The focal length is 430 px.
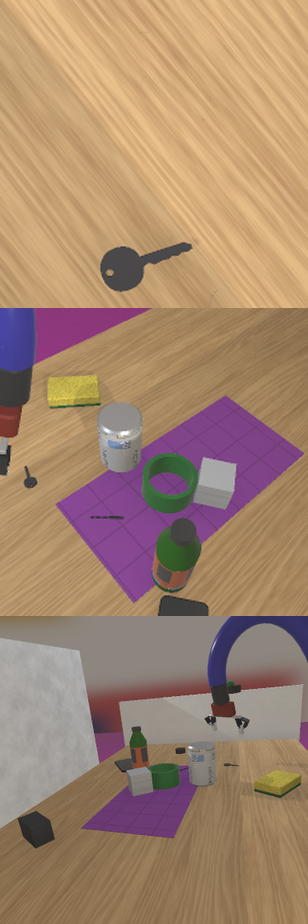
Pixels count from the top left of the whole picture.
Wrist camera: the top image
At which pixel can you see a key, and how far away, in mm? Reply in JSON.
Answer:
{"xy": [133, 264], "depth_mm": 217}

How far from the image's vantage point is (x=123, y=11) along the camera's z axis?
0.228 m

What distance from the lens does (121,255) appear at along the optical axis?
0.711 feet

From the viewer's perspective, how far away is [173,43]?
0.756 feet

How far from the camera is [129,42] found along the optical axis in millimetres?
228

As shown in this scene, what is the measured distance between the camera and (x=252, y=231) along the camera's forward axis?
229mm

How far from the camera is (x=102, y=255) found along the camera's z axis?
0.718 ft

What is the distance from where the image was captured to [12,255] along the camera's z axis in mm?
213

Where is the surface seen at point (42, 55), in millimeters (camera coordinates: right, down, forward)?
(-59, -52, 222)

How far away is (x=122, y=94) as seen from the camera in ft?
0.740
